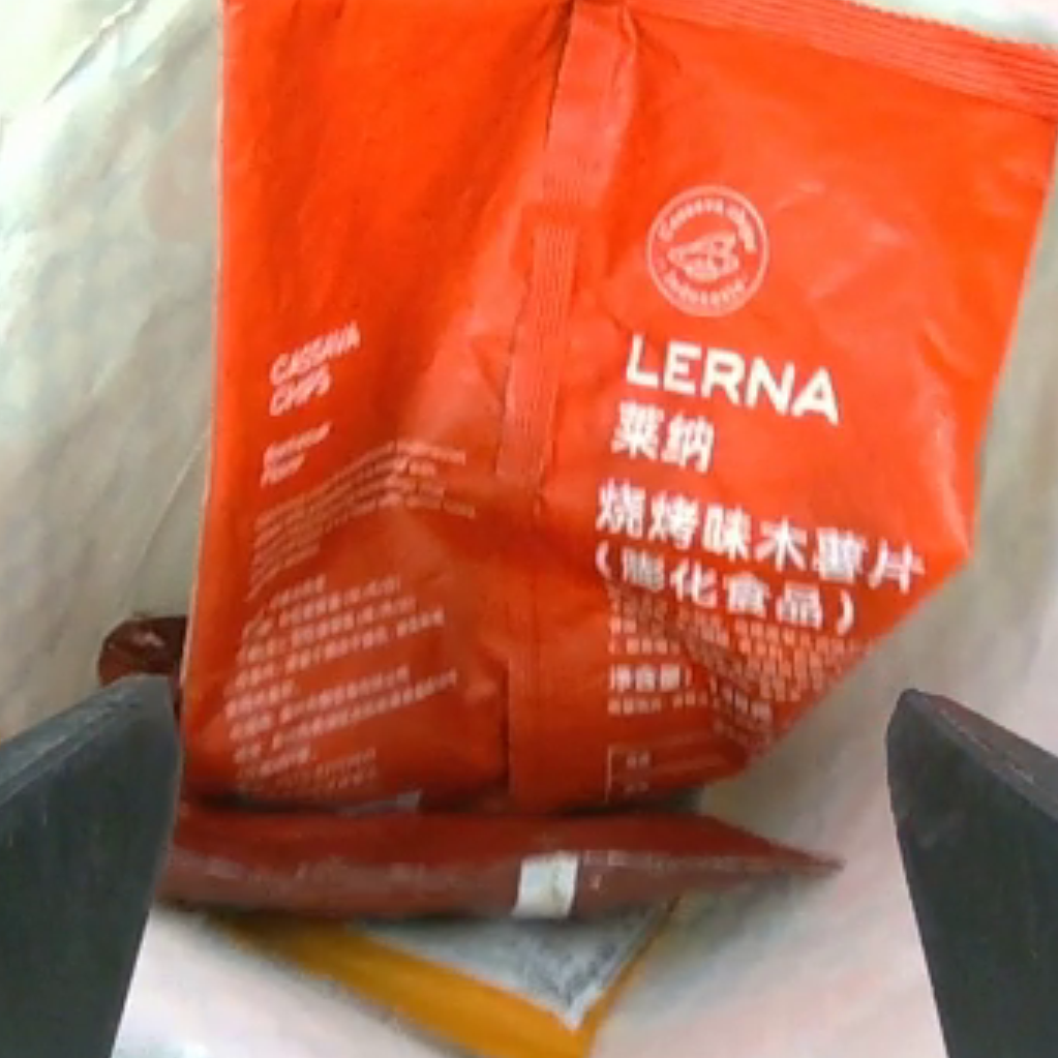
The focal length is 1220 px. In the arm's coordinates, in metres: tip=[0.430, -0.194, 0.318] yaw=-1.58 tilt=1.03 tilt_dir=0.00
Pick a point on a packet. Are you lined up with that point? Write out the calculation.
Packet: pixel (625, 246)
Spot straight below the gripper: (533, 731)
Gap right in the picture ~ 0.018 m
Gap up in the picture ~ 0.100 m
Picture right, in the arm's axes = (cos(yaw), sin(yaw)) = (cos(-1.58), sin(-1.58)) = (-0.009, -1.000)
Picture up, in the arm's axes = (-sin(yaw), cos(yaw)) = (1.000, -0.009)
Move = gap right * picture right + gap up * picture up = 0.018 * (-0.009, -1.000) + 0.100 * (1.000, -0.009) = (0.100, -0.019) m
Target = tip + move = (0.430, -0.194) + (0.100, -0.019) = (0.530, -0.213) m
Length of the move = sqrt(0.100**2 + (-0.019)**2) = 0.102 m
Lined up (within 0.02 m)? 0.102 >= 0.02, so no
